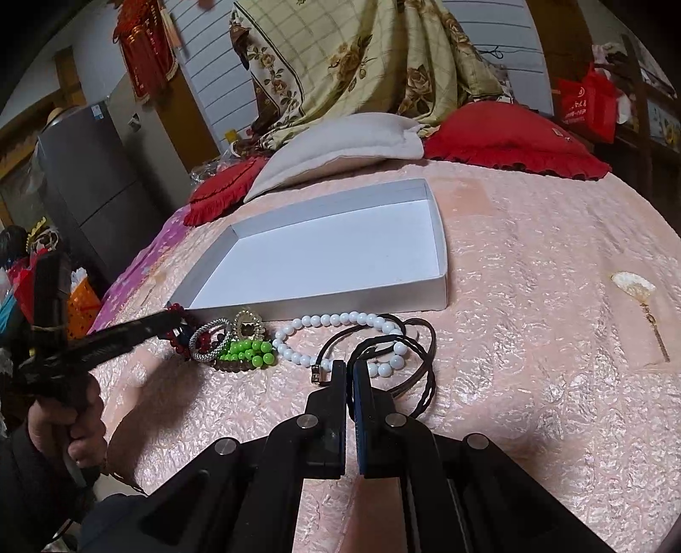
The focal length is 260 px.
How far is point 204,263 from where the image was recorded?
14.57 inches

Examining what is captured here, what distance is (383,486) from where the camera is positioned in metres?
0.121

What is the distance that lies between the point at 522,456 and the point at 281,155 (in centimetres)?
66.8

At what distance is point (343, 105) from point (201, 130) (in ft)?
3.014

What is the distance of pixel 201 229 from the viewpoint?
2.007 feet

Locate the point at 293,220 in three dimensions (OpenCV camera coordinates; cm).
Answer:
(-7.7, -12.8, 39.6)

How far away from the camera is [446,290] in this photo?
18.5 centimetres

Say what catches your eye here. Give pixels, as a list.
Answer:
- empty white tray (440, 272)
- white bead necklace (340, 320)
- floral blanket (365, 55)
- small fan-shaped charm (634, 289)
- silver rope bracelet (204, 340)
- red bead bracelet (176, 308)

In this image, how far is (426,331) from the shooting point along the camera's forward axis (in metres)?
0.188

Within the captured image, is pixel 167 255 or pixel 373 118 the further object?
pixel 167 255

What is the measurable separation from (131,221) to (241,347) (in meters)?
1.622

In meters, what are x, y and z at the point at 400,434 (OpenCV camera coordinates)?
(0.017, 0.040, 0.071)

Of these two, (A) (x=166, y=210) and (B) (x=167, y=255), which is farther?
(A) (x=166, y=210)

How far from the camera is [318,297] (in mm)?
210

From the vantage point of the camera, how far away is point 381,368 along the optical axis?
173 mm

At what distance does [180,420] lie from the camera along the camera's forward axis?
0.194 meters

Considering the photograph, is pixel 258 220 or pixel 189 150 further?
pixel 189 150

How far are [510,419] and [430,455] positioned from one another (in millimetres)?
99
